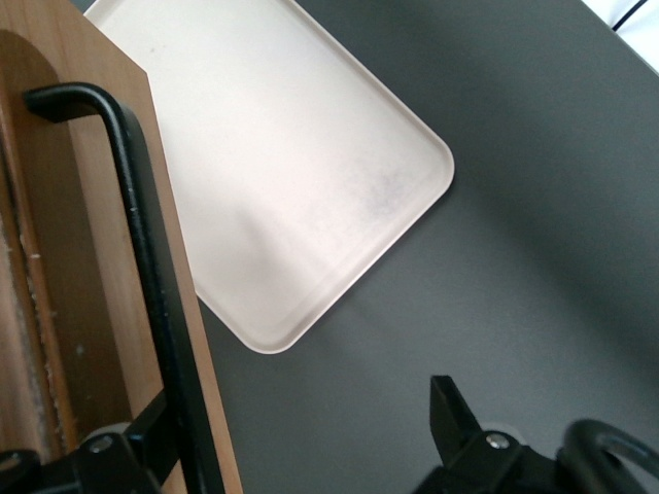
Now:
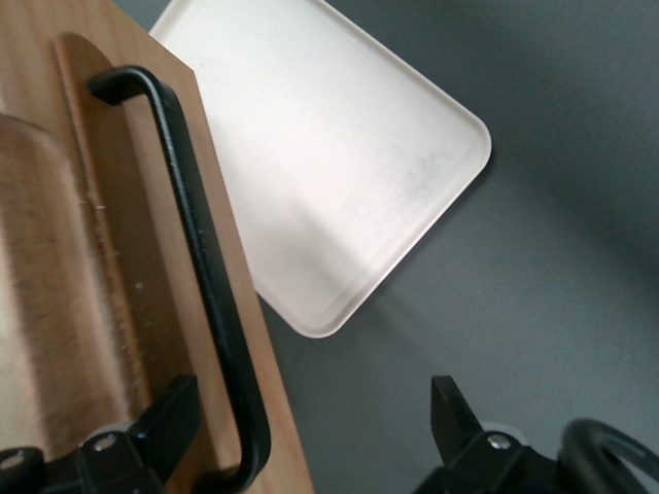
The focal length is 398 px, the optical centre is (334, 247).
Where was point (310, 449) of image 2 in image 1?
[253, 471]
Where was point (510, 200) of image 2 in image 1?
[467, 223]
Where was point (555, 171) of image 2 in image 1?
[510, 199]
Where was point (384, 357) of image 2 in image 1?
[337, 375]
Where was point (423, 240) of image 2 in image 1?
[382, 257]
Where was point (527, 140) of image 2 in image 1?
[486, 167]
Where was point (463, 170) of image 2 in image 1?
[425, 190]
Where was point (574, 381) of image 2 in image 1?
[515, 399]
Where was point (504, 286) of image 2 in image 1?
[457, 307]
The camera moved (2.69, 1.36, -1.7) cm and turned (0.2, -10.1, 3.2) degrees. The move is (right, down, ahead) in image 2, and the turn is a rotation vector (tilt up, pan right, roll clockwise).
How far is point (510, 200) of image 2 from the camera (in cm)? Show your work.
Match in image 1: (467, 223)
Lens distortion: small
Corrected for the turn = (467, 223) rotated by (-0.2, 10.1, -3.2) degrees = (549, 213)
Parallax in x = 549 − 510 = 39 px
Pixels from centre = 549 − 334 = 215 px
Depth = (focal length × move right − pixels from centre × move ahead) / parallax = (398 × 2.69 − 215 × (-1.7)) / 39 = (1070.62 − (-365.5)) / 39 = 1436.12 / 39 = 36.8 cm
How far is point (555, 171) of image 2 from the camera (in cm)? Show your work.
Match in image 1: (510, 199)
Lens distortion: small
Corrected for the turn = (510, 199) rotated by (-0.2, 10.1, -3.2) degrees = (598, 183)
Parallax in x = 598 − 555 = 43 px
Pixels from centre = 598 − 334 = 264 px
Depth = (focal length × move right − pixels from centre × move ahead) / parallax = (398 × 2.69 − 264 × (-1.7)) / 43 = (1070.62 − (-448.8)) / 43 = 1519.42 / 43 = 35.3 cm
